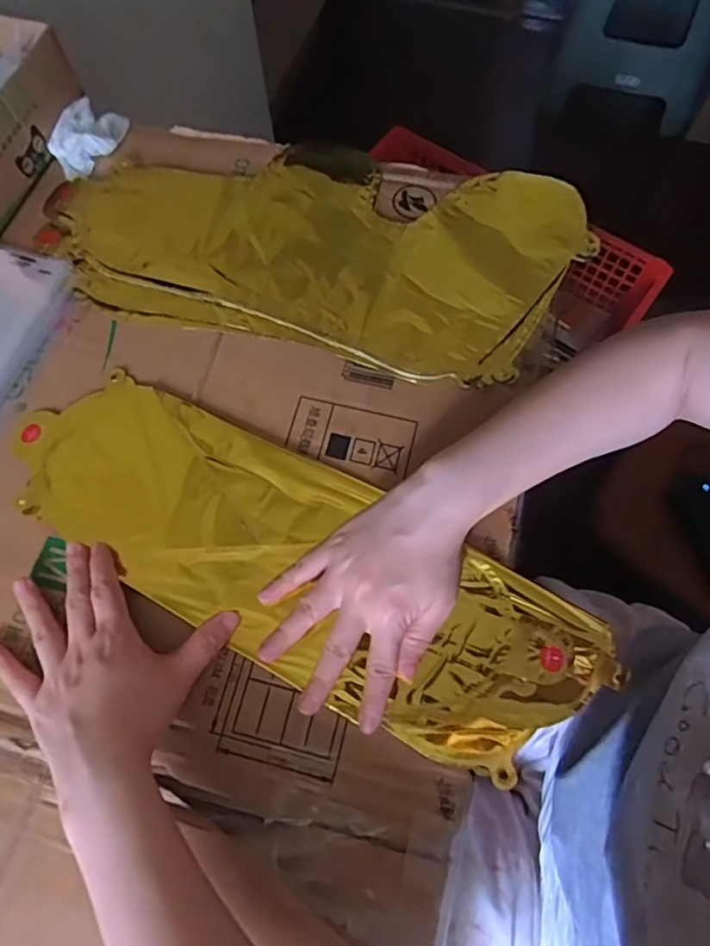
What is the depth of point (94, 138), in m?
0.524
